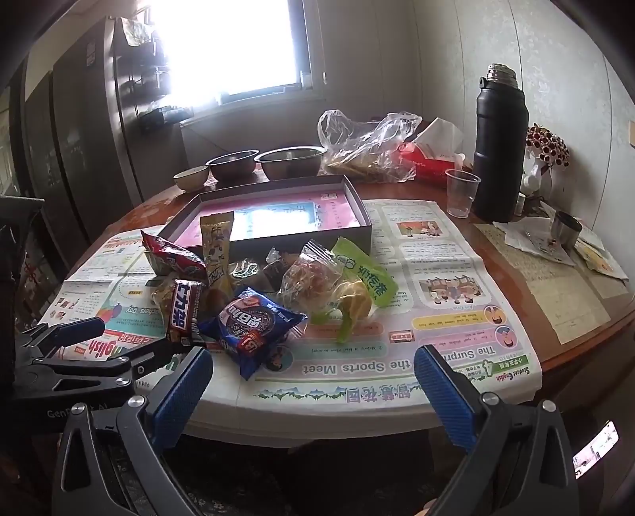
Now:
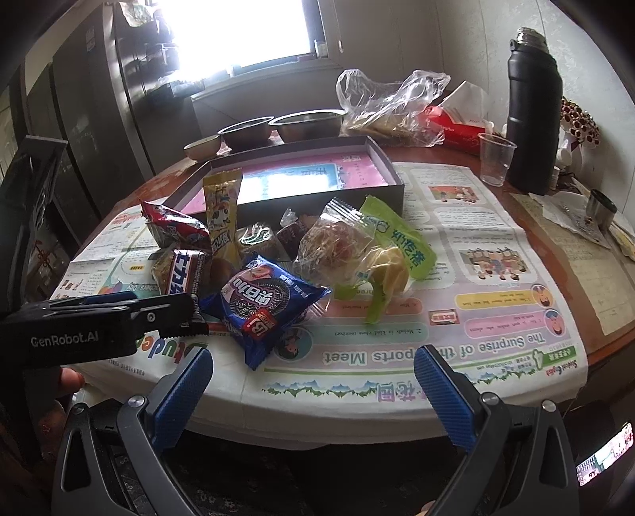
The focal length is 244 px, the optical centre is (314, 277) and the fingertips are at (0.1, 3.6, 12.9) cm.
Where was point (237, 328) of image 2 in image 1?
[233, 346]
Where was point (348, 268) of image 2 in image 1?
[322, 299]
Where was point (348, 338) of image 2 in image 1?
[322, 354]
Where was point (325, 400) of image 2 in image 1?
[305, 402]
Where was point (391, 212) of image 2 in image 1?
[358, 251]
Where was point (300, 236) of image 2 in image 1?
[282, 272]
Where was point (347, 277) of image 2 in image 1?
[320, 306]
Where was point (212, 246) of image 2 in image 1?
[208, 278]
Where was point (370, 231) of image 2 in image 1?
[339, 269]
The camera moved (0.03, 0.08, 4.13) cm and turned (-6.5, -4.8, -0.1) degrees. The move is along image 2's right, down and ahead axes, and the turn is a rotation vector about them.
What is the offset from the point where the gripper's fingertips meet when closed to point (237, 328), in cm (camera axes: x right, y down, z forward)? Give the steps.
Match in image 1: (233, 346)
Lens distortion: too large to triangulate
Depth by eye ≈ 14.6 cm
Right of the camera ≈ -4.9 cm
Down from the camera ≈ 3.2 cm
Offset = (right, down, depth) - fingertips = (-4.9, 3.2, 14.6) - (0.1, 3.6, 12.9) = (-5.0, -0.4, 1.7) cm
Would the fingertips close on that exact spot? no
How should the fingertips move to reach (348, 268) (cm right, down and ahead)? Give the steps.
Match in image 1: (322, 299)
Lens distortion: small
With the camera's turn undone = (322, 299) rotated by (6.5, 4.8, 0.1) degrees = (343, 271)
Disparity in x = 343 - 348 = -5 px, too small to triangulate
Depth by eye ≈ 17.0 cm
Right of the camera = (x - centre x) * depth / focal length = (348 - 314) * 17.0 / 244 = 2.4 cm
Down from the camera = (y - centre y) * depth / focal length = (268 - 277) * 17.0 / 244 = -0.6 cm
Offset = (right, down, depth) - fingertips = (2.4, -0.6, 17.0) - (0.1, 3.6, 12.9) = (2.3, -4.2, 4.1) cm
Would the fingertips close on that exact spot? no
